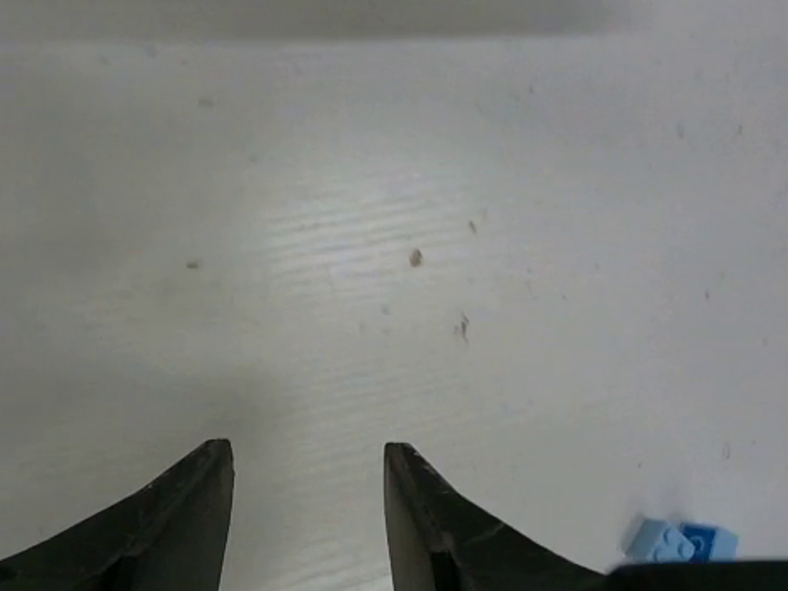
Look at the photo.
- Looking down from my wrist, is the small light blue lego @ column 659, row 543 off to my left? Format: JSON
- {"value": false}
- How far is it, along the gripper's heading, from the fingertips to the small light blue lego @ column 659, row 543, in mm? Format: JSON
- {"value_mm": 17}
